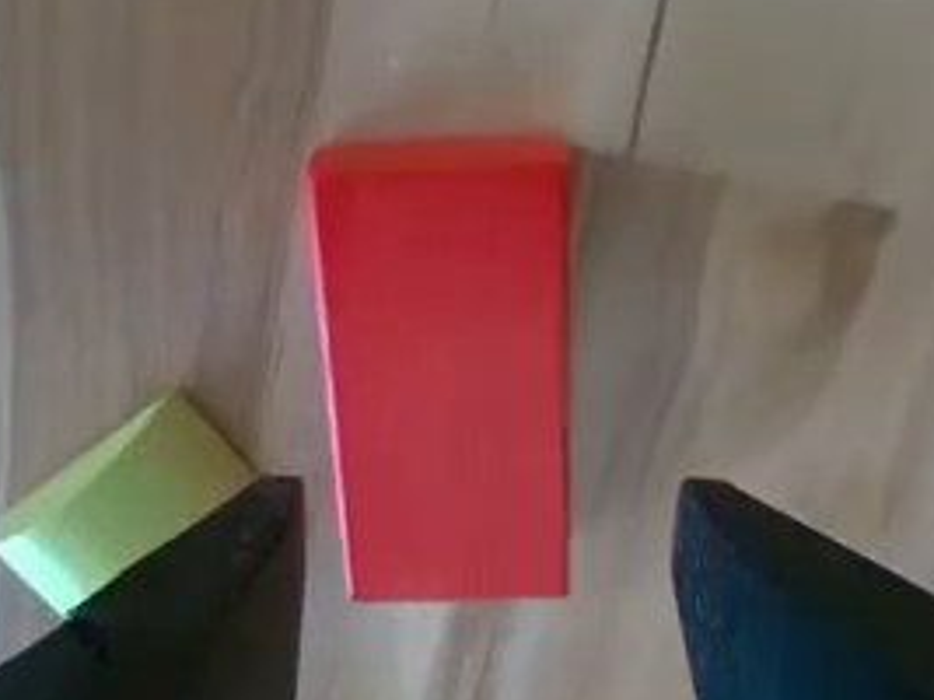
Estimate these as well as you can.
Which horizontal direction in the frame leads the small yellow-green block at pixel x=124, y=502 to the red bar block at pixel x=442, y=365?
A. right B. left
A
Tell me if the red bar block at pixel x=442, y=365 is up or down from the small yellow-green block at pixel x=124, y=502 in this photo.
A. up B. down
A
Does the red bar block at pixel x=442, y=365 exceed the width that fits between gripper fingers opened to 2 inches?
A. No B. Yes
A
